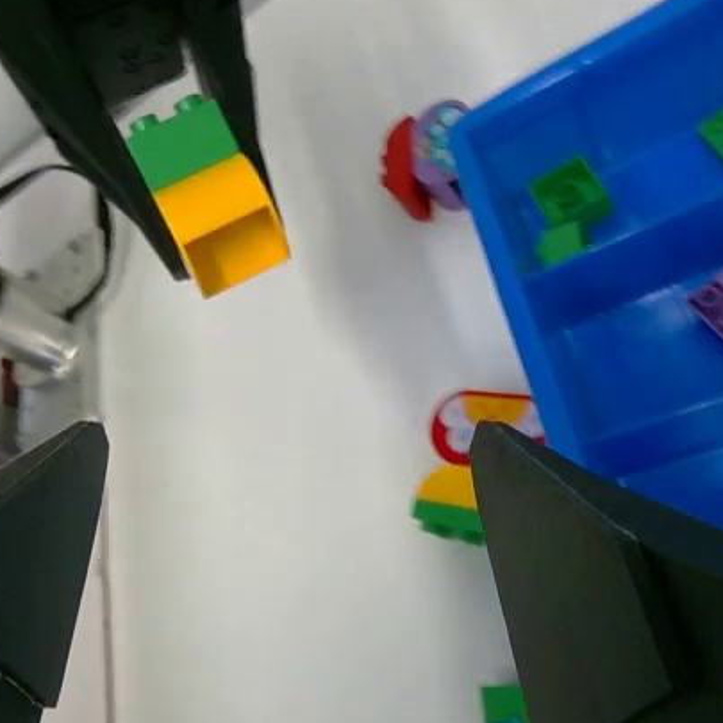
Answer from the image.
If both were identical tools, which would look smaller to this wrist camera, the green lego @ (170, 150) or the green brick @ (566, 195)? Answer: the green brick
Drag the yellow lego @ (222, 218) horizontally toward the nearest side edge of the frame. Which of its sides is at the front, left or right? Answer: left
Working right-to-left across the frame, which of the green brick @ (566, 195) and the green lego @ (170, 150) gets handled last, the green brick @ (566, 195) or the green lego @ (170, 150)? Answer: the green lego
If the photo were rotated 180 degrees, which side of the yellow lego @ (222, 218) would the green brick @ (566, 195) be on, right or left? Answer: left
